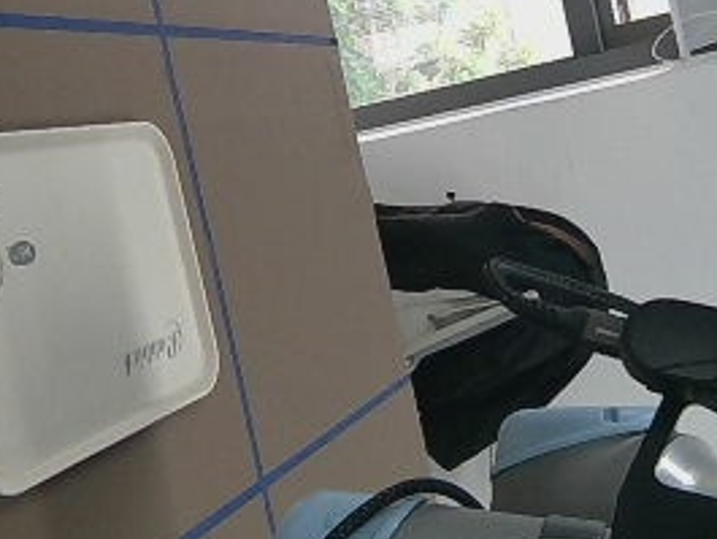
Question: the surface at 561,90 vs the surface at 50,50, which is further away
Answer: the surface at 561,90

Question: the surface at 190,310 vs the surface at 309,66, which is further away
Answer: the surface at 309,66

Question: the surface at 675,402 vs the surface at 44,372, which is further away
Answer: the surface at 44,372

